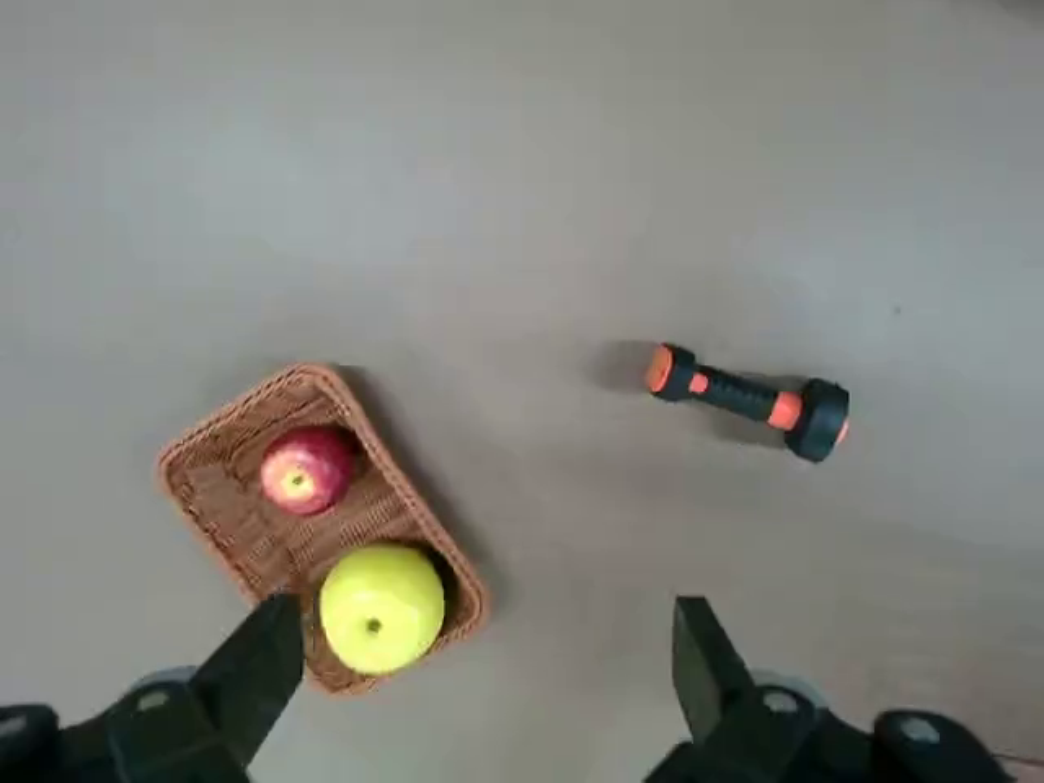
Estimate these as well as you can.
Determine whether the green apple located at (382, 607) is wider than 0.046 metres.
Yes.
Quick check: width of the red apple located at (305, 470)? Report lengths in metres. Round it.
About 0.08 metres across.
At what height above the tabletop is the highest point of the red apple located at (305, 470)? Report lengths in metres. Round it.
Its top is 0.08 metres up.
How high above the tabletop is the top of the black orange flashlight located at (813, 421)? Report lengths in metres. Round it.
It reaches 0.08 metres.
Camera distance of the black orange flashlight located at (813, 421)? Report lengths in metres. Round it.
It's roughly 0.54 metres from the lens.
